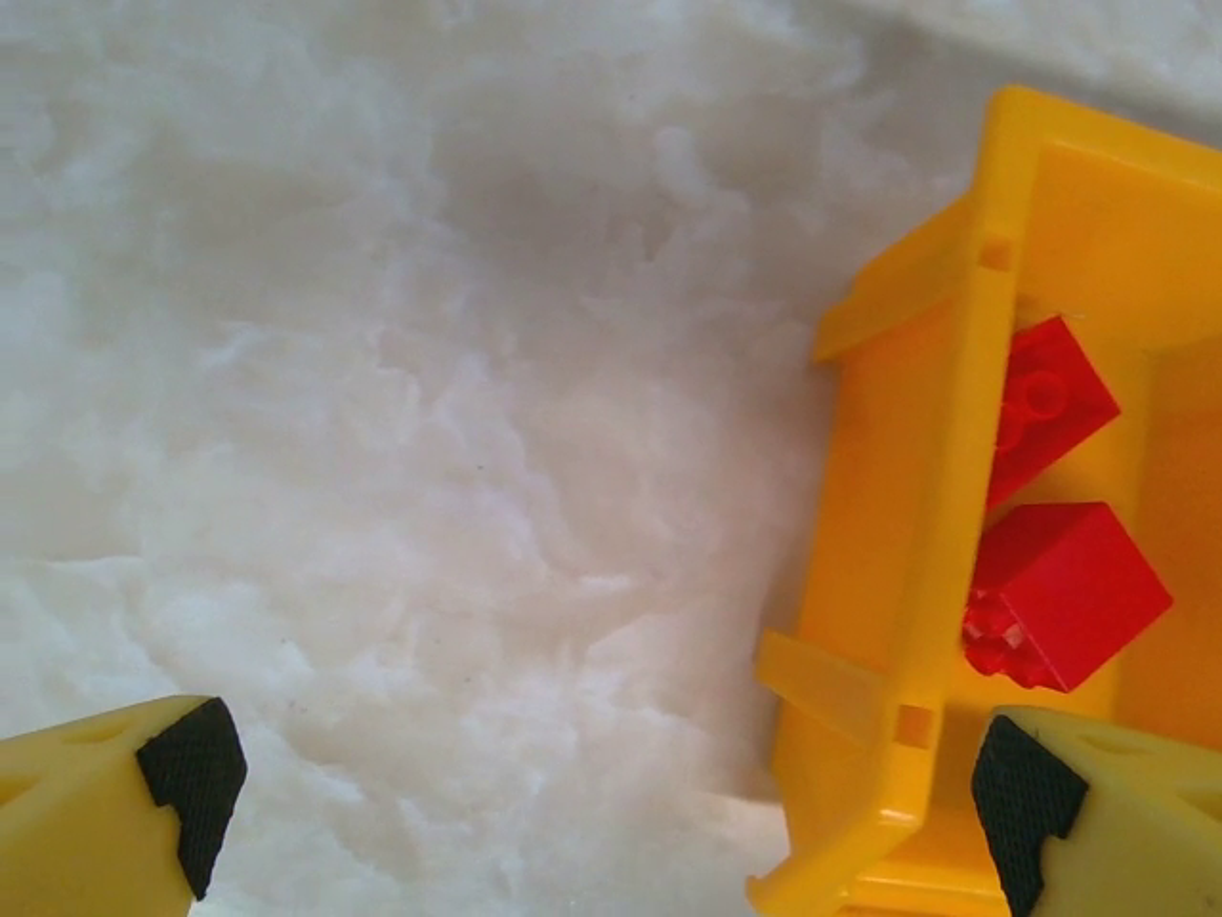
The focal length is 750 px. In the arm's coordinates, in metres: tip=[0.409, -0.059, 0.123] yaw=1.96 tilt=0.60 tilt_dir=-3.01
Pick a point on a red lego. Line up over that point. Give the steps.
Red lego: pixel (1066, 591)
Going straight down, the gripper lands at: (532, 642)
Gap right in the picture ≈ 0.128 m
Gap up in the picture ≈ 0.015 m
Picture right, in the arm's axes = (cos(yaw), sin(yaw)) = (cos(1.96), sin(1.96)) = (-0.379, 0.925)
Picture up, in the arm's axes = (-sin(yaw), cos(yaw)) = (-0.925, -0.379)
Move = gap right * picture right + gap up * picture up = 0.128 * (-0.379, 0.925) + 0.015 * (-0.925, -0.379) = (-0.062, 0.113) m
Target = tip + move = (0.409, -0.059) + (-0.062, 0.113) = (0.347, 0.054) m
Length of the move = sqrt((-0.062)^2 + 0.113^2) = 0.129 m
Already lined up (within 0.02 m)? 0.129 >= 0.02, so no
